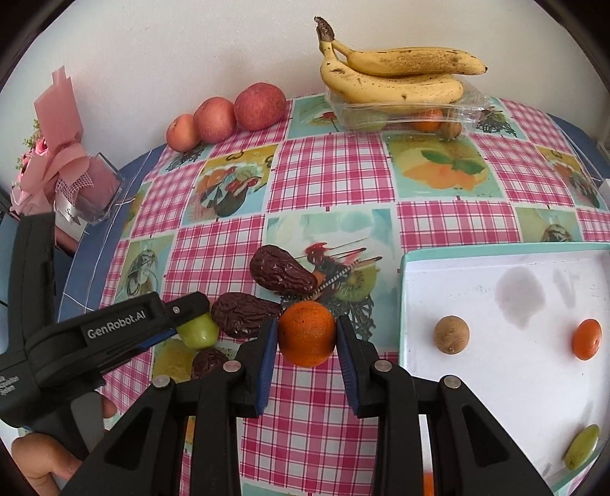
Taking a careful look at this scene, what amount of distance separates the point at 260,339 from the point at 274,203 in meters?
0.160

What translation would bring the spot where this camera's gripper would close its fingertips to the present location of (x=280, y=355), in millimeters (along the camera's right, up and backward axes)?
(-19, -34, -40)

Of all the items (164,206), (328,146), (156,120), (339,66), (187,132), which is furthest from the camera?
(156,120)

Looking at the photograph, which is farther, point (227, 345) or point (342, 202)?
point (342, 202)

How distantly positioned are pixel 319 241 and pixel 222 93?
0.344 meters

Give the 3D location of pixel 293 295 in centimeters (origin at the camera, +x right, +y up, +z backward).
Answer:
(-0.8, -2.6, -18.6)

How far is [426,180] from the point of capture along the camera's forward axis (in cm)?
18.7

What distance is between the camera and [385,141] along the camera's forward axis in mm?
226

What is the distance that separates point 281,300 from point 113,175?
49.4 centimetres

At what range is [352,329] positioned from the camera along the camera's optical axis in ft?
0.334

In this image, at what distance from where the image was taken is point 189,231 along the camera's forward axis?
0.817 feet

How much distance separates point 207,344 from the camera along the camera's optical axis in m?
0.167

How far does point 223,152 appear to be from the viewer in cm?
30.3

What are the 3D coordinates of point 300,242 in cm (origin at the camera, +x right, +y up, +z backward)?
(-0.3, 1.8, -20.2)

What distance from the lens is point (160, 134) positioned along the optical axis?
15.23 inches

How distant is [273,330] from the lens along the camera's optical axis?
0.341ft

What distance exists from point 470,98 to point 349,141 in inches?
6.41

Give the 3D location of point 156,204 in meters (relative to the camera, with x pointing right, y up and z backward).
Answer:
(-0.224, 0.088, -0.296)

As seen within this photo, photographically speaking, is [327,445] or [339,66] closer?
[327,445]

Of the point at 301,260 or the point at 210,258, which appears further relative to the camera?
the point at 210,258

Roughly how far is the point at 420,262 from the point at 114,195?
565 millimetres

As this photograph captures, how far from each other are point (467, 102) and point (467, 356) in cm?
25.6

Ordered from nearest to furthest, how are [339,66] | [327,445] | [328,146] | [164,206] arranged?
[327,445] < [339,66] < [328,146] < [164,206]

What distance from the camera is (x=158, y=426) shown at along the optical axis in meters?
0.044

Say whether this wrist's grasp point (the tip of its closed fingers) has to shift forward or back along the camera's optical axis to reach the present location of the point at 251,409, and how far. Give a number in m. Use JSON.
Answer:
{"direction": "back", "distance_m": 0.066}

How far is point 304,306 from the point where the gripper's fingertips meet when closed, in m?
0.019

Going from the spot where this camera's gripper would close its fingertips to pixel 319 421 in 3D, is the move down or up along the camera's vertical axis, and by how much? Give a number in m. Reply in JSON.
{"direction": "down", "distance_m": 0.077}
